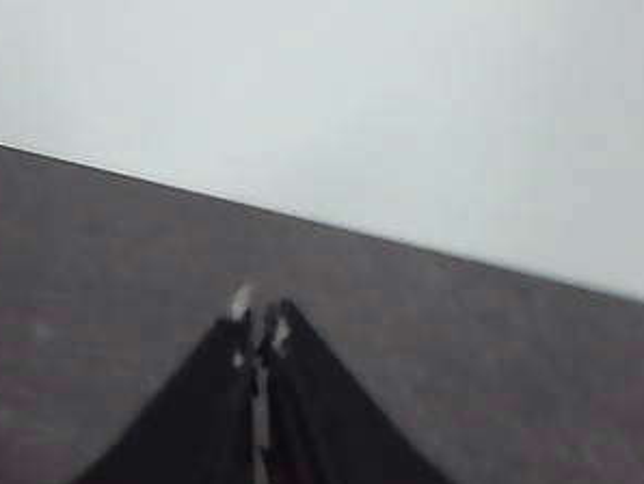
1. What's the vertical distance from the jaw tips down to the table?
The fingertips are 33.0 cm off the table.
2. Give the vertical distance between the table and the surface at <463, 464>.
The surface at <463, 464> is 0.0 cm above the table.
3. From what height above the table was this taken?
The camera is 40.4 cm above the table.
